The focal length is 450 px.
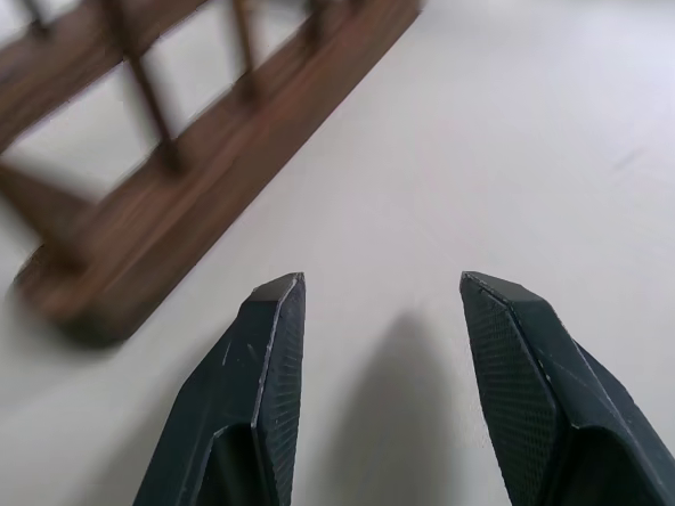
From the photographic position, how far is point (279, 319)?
8.6 cm

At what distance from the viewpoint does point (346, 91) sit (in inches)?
7.33

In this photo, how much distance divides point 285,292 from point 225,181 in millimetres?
51

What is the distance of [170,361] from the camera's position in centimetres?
11.8

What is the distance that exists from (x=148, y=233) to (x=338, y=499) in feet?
0.265

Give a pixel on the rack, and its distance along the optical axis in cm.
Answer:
[195,168], 13.4 cm

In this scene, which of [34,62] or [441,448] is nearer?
[441,448]

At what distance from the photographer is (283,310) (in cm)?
9.3

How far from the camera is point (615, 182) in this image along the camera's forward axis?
0.151 m

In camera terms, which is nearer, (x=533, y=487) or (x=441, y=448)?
(x=533, y=487)

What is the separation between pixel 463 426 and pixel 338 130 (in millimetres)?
118

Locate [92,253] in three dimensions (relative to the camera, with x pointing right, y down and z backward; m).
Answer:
(-0.063, 0.000, -0.115)

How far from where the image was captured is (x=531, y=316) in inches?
2.95

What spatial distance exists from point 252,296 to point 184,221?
0.042m

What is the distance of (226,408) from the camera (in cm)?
6.4

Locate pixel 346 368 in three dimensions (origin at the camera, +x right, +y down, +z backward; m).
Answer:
(0.002, 0.029, -0.113)

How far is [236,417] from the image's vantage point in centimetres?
6.2

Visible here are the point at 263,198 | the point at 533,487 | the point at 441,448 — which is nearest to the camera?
the point at 533,487
